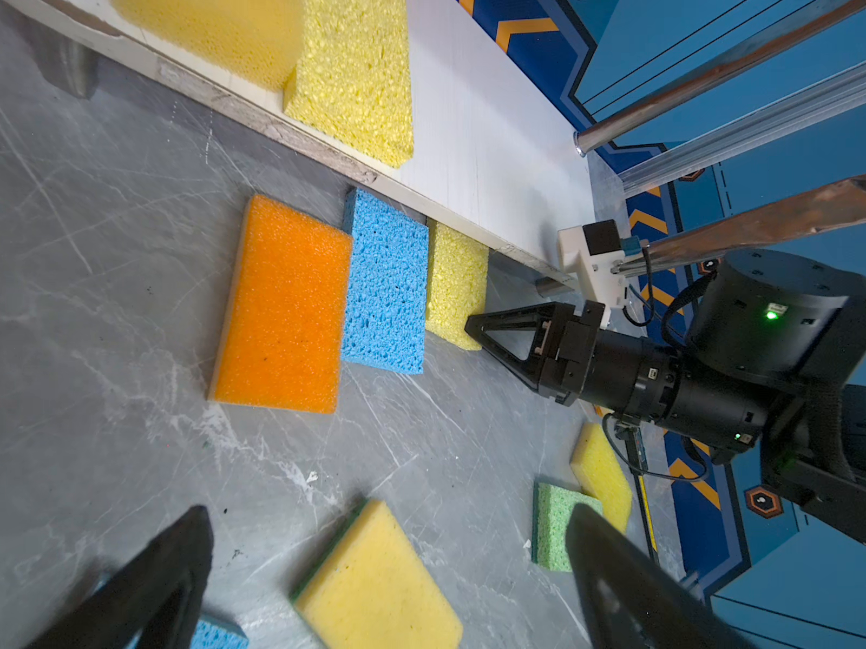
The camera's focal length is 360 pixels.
If a right-to-left scan line sweeps across the photo, does it pass the gripper before or after the orange foam sponge located at x=276, y=368?
A: before
B: after
A: before
Suppose the orange foam sponge located at x=276, y=368 moved straight down the image without any sideways drift. Would it end up in the left half of the frame?
A: yes
B: no
A: yes
Viewed upside down, would the thick yellow sponge located at x=348, y=88 look higher in the photo than the orange foam sponge located at x=276, y=368?
A: no
B: yes
A: no
